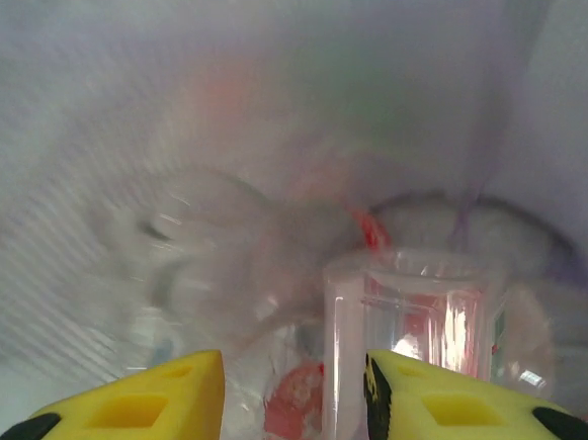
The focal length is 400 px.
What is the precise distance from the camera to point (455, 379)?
0.241ft

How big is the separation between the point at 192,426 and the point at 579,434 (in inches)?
2.33

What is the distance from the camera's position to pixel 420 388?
70mm

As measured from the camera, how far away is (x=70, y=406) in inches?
2.59

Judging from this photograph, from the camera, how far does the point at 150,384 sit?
0.238 feet

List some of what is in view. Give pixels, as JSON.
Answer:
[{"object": "transparent bottle", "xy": [413, 322]}]

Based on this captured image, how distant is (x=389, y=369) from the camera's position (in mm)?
78

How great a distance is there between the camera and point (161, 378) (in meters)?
0.075

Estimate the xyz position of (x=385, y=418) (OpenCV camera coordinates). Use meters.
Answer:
(0.017, 0.038, 0.076)

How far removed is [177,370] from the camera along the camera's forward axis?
0.260 feet

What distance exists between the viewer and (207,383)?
0.258 ft

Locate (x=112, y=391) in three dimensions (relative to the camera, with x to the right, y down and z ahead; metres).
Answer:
(-0.033, 0.031, 0.070)
